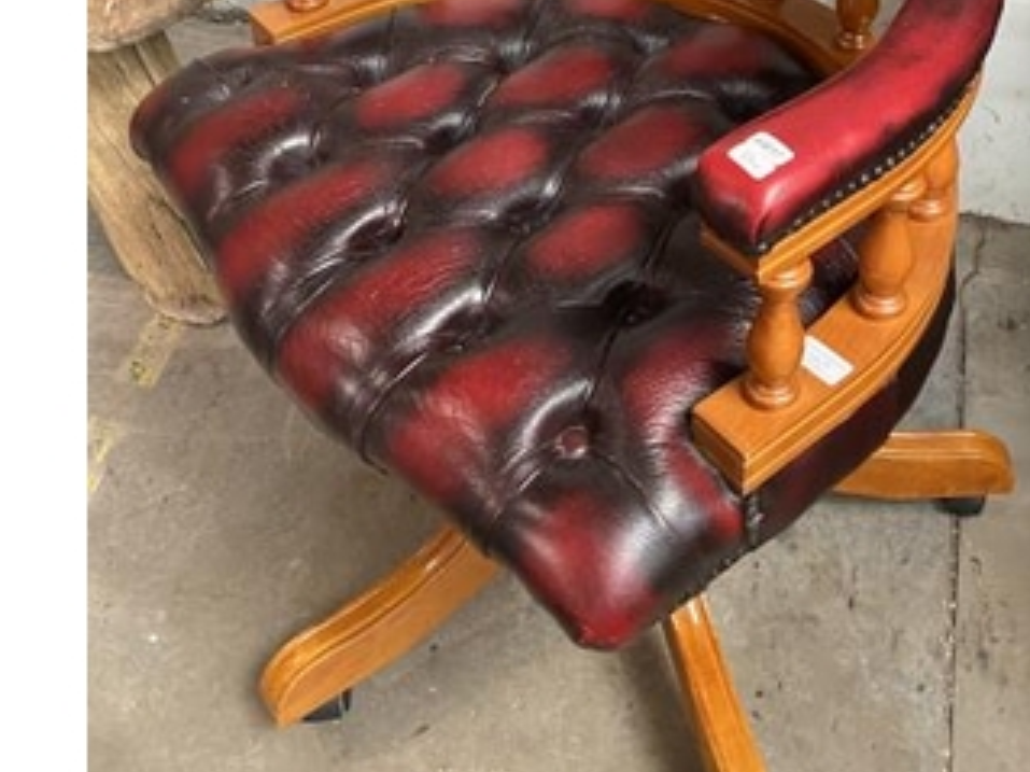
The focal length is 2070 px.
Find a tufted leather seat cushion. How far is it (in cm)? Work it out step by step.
Pixel: (508, 269)
Endpoints: (288, 43), (760, 541)
Apparent span = √((760 − 288)² + (541 − 43)²) = 686 px
True span ≈ 49.1 cm
Distance from the camera = focal length × true span ÷ apparent span = 2070 × 49.1 ÷ 686 = 148.2 cm
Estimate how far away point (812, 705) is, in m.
1.731
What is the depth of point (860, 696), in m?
1.736
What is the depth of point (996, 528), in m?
1.861
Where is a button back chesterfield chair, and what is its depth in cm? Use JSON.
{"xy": [657, 101], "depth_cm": 159.8}
